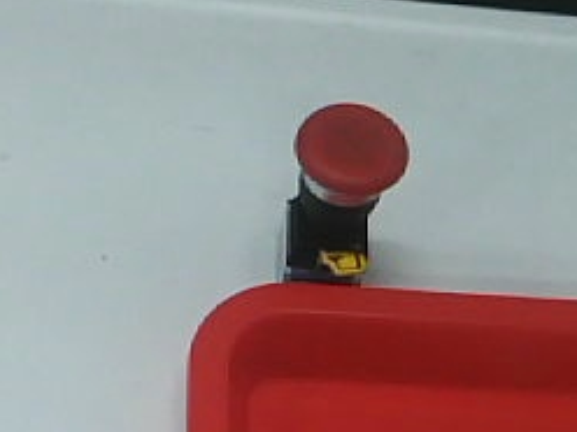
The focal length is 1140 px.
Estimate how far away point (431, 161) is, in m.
0.484
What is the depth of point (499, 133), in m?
0.495
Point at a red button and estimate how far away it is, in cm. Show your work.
Position in the image: (352, 147)
Edge pixels: (314, 114), (386, 186)
Span in pixels = √((386 − 314)² + (186 − 114)²) = 102 px
True span ≈ 3.6 cm
Depth = focal length × true span ÷ span in pixels = 1140 × 3.6 ÷ 102 = 40.2 cm
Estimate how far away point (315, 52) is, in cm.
51.1
